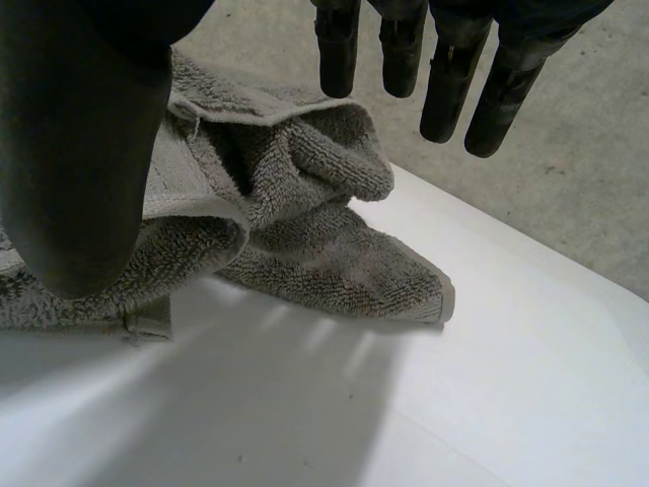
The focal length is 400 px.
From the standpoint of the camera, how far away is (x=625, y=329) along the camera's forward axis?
0.443 meters

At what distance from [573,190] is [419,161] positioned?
0.786ft

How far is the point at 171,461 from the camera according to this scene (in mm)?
131

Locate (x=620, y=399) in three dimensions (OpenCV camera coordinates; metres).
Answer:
(0.223, 0.119, 0.295)

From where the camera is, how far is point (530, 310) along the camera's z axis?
0.372 metres

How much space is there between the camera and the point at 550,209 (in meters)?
0.630

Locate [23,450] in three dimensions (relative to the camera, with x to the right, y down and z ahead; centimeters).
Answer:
(-8.8, 6.3, 11.8)

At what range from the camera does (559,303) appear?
0.425 m

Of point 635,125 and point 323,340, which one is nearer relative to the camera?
point 323,340

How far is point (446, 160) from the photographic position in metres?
0.667

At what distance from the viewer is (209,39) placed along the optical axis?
30.01 inches

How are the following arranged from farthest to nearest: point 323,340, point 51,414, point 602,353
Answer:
1. point 602,353
2. point 323,340
3. point 51,414

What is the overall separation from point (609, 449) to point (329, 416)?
0.608ft

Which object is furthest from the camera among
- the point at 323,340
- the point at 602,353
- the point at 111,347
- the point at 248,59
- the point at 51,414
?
the point at 248,59

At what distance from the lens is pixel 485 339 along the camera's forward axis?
0.286 metres

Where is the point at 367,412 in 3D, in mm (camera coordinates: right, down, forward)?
(21, 79, 183)

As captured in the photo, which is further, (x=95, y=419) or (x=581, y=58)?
(x=581, y=58)

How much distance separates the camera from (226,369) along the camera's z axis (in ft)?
0.566

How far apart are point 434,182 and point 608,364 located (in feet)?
1.320

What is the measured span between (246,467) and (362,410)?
63mm

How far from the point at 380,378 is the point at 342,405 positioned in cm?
3.3

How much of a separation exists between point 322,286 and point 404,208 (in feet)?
0.983

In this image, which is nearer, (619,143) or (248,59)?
(619,143)
